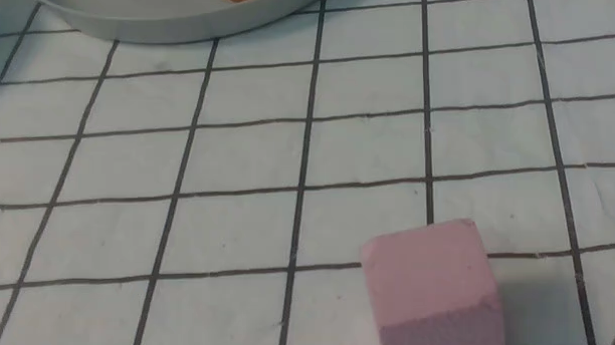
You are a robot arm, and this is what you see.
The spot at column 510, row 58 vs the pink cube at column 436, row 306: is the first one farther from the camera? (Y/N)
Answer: Y.
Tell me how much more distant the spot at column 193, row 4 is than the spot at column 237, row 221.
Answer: The depth gap between the spot at column 237, row 221 and the farther spot at column 193, row 4 is 4.4 inches.
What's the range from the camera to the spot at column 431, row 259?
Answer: The distance between the camera and the spot at column 431, row 259 comes out to 10.2 inches.
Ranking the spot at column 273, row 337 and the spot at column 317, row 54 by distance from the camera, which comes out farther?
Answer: Seen from the camera, of the spot at column 273, row 337 and the spot at column 317, row 54 the further one is the spot at column 317, row 54.
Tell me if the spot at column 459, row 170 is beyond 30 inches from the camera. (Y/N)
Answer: N.
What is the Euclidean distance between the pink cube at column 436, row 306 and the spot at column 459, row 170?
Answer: From the pink cube at column 436, row 306 to the spot at column 459, row 170 it is 3.9 inches.
